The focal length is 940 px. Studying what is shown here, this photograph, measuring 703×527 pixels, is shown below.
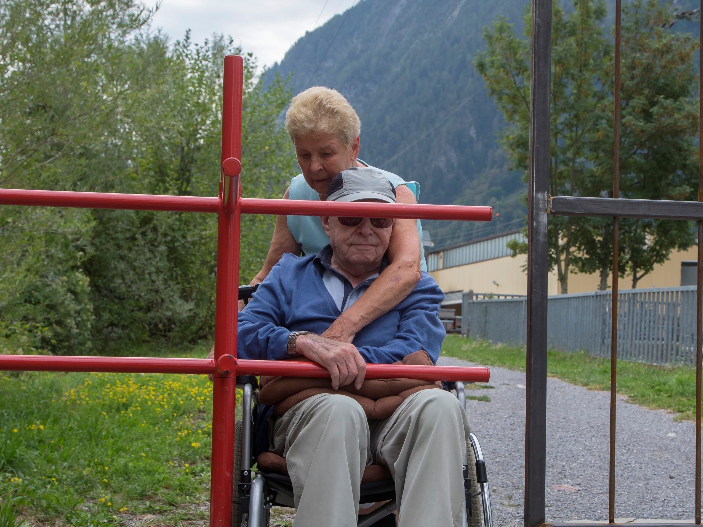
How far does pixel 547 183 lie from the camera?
287 cm

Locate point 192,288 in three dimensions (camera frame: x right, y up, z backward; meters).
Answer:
(-3.80, -0.61, -22.84)

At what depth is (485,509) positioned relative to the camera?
2.47 metres

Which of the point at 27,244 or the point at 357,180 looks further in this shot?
the point at 27,244

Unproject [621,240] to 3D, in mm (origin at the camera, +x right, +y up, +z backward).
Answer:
(8458, 719, -29127)

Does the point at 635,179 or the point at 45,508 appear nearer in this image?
the point at 45,508

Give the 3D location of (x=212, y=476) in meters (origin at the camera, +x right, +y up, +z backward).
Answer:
(-0.34, -0.53, -2.34)

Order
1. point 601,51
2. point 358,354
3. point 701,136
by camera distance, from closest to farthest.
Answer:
1. point 358,354
2. point 701,136
3. point 601,51

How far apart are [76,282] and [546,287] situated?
1493 centimetres

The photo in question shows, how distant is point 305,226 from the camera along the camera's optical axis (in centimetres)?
322

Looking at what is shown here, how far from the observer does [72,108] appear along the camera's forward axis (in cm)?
765

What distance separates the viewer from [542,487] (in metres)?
2.72

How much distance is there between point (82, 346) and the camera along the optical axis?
17718 mm

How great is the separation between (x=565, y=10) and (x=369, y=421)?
30.8m

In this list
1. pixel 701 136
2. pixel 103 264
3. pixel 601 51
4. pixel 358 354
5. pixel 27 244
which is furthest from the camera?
pixel 601 51

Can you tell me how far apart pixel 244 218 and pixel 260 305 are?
19.1m

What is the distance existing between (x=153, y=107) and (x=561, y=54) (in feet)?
50.8

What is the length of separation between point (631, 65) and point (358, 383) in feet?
78.2

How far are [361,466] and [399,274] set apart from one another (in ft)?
1.98

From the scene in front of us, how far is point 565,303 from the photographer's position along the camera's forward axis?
822 inches

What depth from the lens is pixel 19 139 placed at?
23.7ft

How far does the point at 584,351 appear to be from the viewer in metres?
19.3

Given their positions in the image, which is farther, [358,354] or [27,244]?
[27,244]
